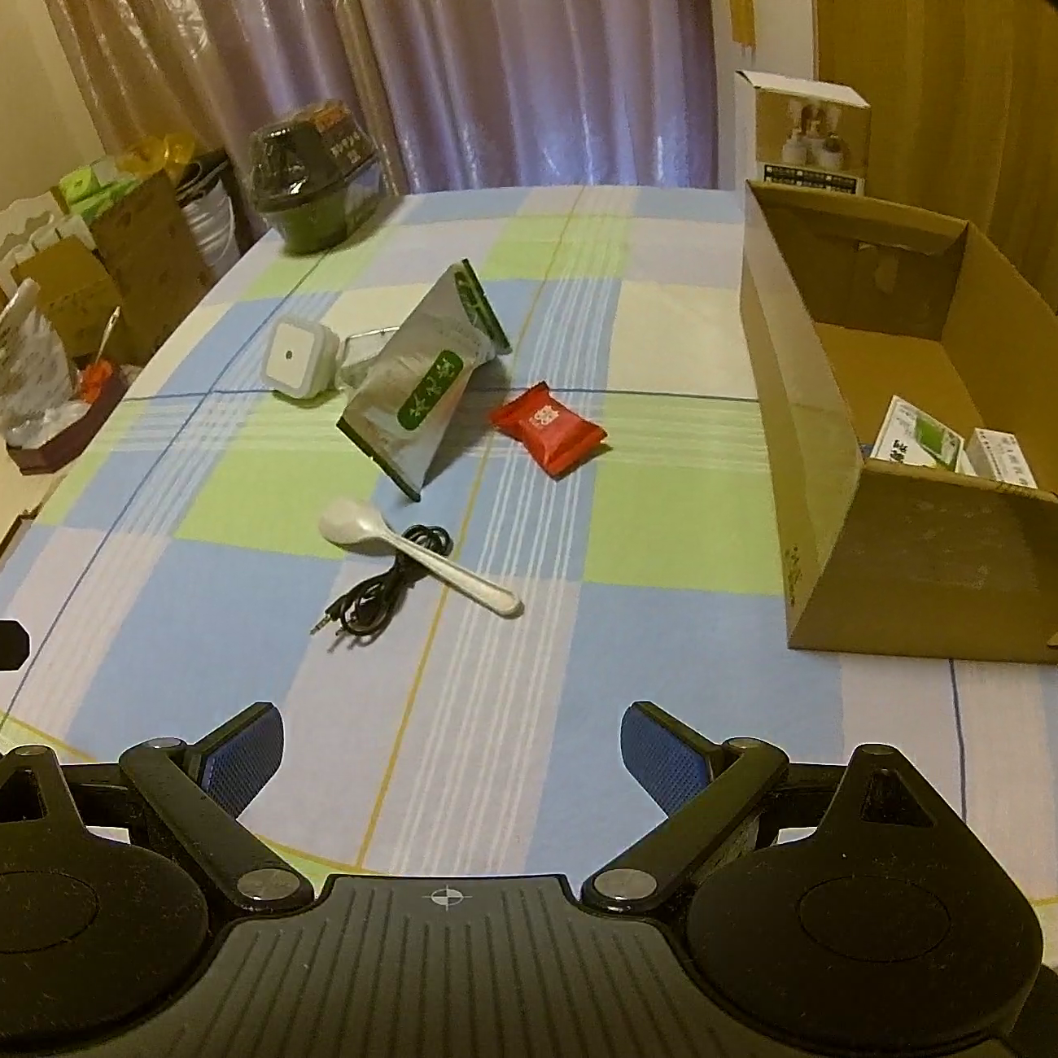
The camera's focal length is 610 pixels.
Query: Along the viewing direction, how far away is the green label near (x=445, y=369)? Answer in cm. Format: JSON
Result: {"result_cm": 38.2}
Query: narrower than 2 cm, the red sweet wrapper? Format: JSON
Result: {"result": false}
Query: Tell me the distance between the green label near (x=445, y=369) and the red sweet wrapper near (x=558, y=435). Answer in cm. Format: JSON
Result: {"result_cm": 8.5}
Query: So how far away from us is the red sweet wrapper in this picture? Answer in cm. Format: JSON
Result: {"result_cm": 38.7}
